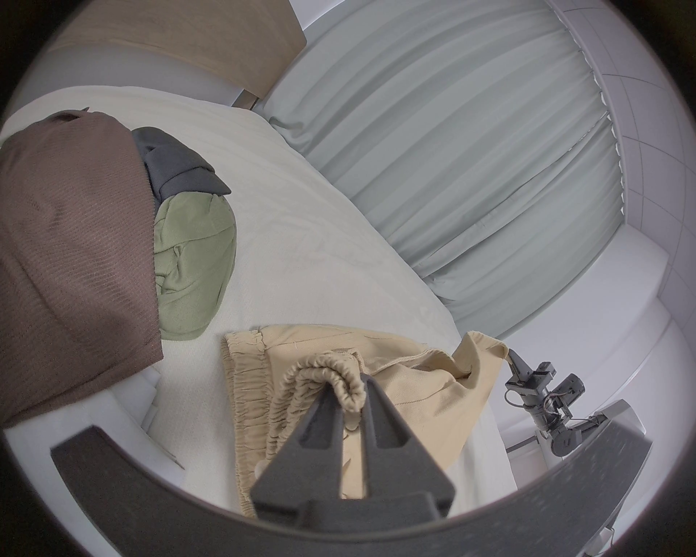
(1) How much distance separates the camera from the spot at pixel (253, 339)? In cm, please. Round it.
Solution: 14 centimeters.
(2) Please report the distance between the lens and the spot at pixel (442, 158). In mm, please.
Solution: 868 millimeters.
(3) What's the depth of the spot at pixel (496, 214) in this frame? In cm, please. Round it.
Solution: 98 centimeters.
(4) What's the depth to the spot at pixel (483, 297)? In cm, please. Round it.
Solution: 138 centimeters.
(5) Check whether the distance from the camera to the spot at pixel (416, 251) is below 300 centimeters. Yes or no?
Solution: Yes.
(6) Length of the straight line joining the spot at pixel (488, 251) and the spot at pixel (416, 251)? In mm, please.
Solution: 536 millimeters.
